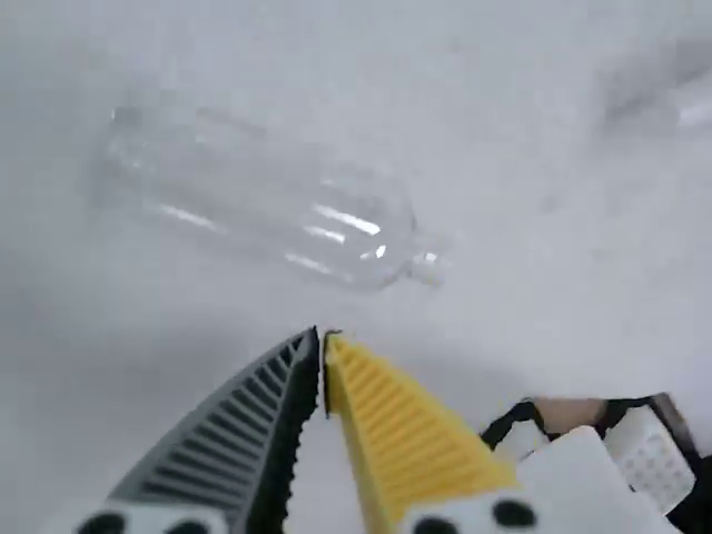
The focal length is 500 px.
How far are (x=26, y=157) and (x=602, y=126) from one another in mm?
205

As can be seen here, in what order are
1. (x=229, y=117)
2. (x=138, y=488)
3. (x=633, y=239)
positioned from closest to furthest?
(x=138, y=488) < (x=229, y=117) < (x=633, y=239)

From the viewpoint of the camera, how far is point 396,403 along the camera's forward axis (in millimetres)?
105

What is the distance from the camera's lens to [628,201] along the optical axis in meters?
0.20

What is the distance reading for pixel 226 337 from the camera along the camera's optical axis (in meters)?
0.21

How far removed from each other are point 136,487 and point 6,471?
217mm

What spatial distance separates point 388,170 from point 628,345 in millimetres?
136

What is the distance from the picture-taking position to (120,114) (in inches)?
6.79

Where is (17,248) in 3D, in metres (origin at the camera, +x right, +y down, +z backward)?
(-0.128, -0.007, -0.190)

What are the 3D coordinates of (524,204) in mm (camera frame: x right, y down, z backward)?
(65, -25, -194)

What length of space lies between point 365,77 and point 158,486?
13.9 centimetres

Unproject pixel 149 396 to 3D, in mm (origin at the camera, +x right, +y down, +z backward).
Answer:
(-92, 57, -224)

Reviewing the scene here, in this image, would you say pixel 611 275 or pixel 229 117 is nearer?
pixel 229 117

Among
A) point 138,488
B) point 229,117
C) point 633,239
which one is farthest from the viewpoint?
point 633,239

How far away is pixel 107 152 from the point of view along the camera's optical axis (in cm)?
17.7

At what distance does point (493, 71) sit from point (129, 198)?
0.14 metres

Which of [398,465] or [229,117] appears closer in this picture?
[398,465]

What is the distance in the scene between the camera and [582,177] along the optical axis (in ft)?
0.62

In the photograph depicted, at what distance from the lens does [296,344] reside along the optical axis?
0.414 ft

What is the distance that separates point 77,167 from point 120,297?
5.3cm

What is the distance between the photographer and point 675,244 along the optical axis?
20.5cm

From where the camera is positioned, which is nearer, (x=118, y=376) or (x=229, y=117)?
(x=229, y=117)

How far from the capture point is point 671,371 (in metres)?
0.23
